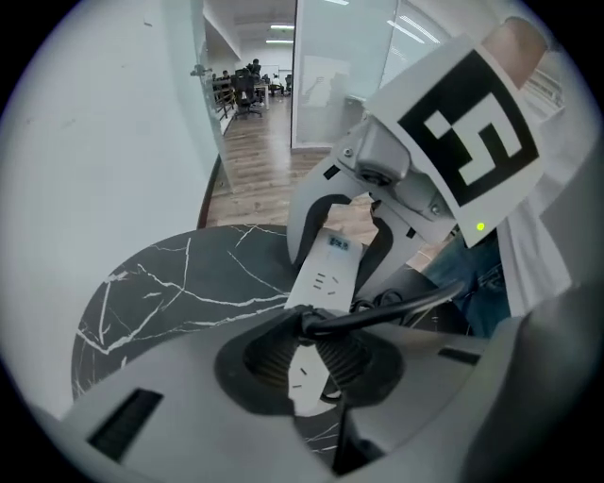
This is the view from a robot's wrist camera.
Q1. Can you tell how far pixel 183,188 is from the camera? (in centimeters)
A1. 75.1 centimeters, roughly.

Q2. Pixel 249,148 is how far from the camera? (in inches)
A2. About 65.7 inches from the camera.

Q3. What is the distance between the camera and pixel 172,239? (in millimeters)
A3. Around 165 millimeters.

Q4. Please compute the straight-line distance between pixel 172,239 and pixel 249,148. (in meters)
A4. It's about 2.043 meters.

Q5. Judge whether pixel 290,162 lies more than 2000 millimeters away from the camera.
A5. No.

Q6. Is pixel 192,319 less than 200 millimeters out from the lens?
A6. Yes.

